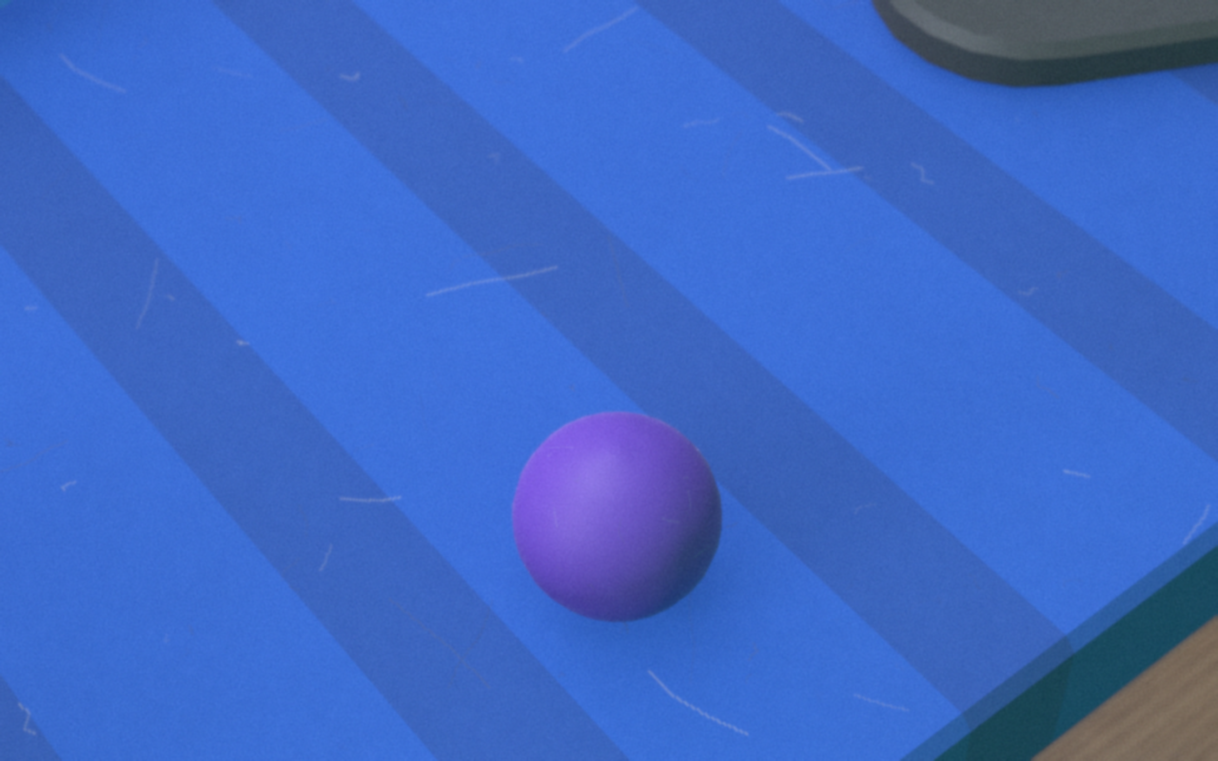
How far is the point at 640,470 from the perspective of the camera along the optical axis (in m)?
0.27

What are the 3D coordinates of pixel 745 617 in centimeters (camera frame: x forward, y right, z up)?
(28.9, 1.8, -3.2)

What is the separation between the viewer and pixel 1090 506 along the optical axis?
30.0cm

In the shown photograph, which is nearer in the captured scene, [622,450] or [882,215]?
[622,450]

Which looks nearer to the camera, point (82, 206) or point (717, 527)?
point (717, 527)

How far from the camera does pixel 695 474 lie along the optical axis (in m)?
0.28

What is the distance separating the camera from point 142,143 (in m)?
0.35

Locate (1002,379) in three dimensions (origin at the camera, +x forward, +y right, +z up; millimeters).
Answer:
(316, 58, 0)

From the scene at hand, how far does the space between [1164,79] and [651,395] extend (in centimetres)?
11.0

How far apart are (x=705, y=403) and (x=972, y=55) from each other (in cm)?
8.2

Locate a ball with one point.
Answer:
[617,517]

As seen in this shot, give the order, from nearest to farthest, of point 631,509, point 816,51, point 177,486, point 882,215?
point 631,509, point 177,486, point 882,215, point 816,51

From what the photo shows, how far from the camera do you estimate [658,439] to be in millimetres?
276

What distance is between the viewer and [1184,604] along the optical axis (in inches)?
11.98

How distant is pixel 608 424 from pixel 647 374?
0.138 ft

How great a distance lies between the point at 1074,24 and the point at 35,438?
0.586ft

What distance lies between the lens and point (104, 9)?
37.7 cm

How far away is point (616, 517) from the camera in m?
0.27
